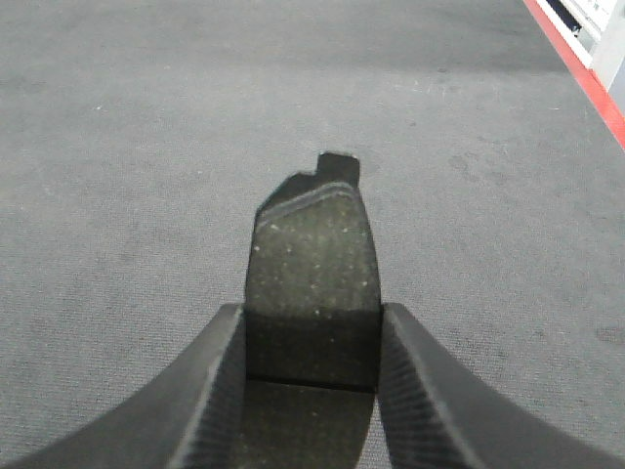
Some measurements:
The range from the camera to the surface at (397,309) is 0.116 meters.
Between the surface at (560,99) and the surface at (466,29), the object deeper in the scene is the surface at (466,29).
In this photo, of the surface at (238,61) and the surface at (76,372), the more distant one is the surface at (238,61).
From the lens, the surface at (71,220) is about 0.438 meters away.
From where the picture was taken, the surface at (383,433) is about 0.304 meters away.
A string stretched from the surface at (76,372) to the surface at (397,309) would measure 0.296 meters.
